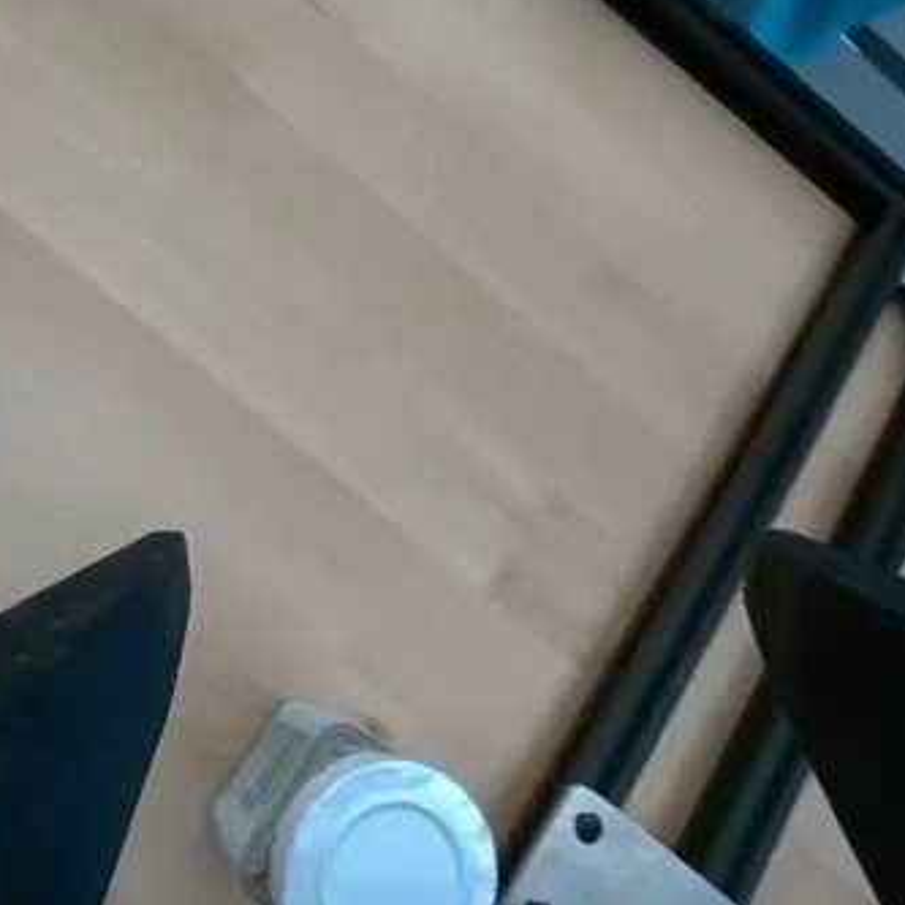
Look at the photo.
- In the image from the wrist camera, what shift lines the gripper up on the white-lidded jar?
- 1.8 cm to the left, 8.6 cm down
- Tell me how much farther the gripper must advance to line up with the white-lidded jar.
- Approximately 4.2 cm
